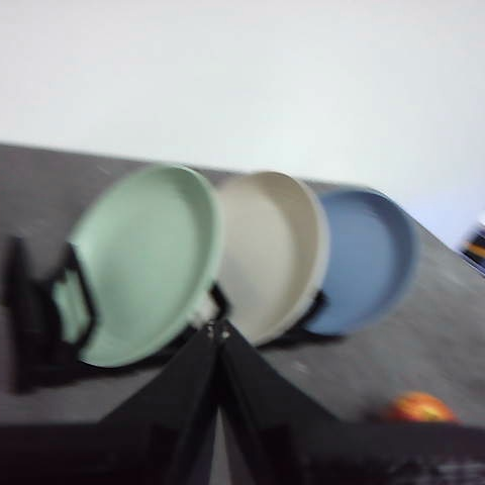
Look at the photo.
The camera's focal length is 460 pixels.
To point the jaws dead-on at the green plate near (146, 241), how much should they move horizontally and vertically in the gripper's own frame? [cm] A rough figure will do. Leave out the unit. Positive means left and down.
[+7, +9]
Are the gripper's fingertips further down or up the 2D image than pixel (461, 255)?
down
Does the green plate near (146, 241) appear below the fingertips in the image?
no
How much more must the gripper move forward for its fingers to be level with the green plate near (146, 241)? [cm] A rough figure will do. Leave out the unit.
33
